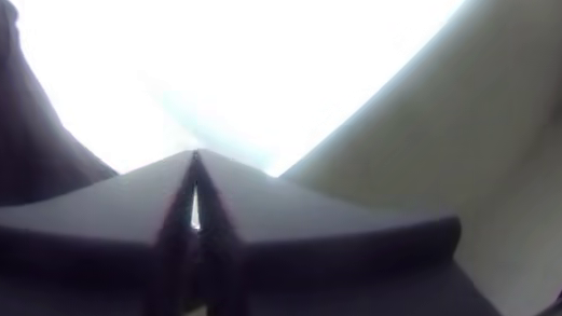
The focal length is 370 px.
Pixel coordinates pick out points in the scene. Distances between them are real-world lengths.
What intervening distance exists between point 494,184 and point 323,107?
2.980ft

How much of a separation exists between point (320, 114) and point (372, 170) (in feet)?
0.81

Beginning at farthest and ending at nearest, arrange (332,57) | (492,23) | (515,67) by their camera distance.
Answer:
(515,67) → (492,23) → (332,57)

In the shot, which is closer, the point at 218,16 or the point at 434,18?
the point at 218,16

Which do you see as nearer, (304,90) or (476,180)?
(304,90)

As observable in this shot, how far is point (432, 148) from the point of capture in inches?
37.60

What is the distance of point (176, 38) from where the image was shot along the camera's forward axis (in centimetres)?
54.1

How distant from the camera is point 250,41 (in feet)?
1.94

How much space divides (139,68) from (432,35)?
603 millimetres

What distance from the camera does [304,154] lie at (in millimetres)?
787

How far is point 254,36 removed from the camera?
58.8 centimetres

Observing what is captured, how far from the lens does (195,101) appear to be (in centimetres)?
62.3

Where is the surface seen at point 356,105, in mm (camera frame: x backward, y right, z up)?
(-764, 159, 104)

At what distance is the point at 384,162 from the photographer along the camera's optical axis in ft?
2.96

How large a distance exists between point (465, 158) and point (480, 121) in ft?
0.40

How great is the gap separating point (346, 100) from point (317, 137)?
0.10 meters

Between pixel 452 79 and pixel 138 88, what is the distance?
72.0cm

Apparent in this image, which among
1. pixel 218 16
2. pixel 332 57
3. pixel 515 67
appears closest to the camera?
pixel 218 16

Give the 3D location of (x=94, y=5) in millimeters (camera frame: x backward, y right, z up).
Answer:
(-460, -272, 218)

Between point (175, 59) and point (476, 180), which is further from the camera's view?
point (476, 180)

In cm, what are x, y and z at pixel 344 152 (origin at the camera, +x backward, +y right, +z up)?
(-82.6, 14.2, 0.8)

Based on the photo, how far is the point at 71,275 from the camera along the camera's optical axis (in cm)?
3.7

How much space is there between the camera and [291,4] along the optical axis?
0.58 meters
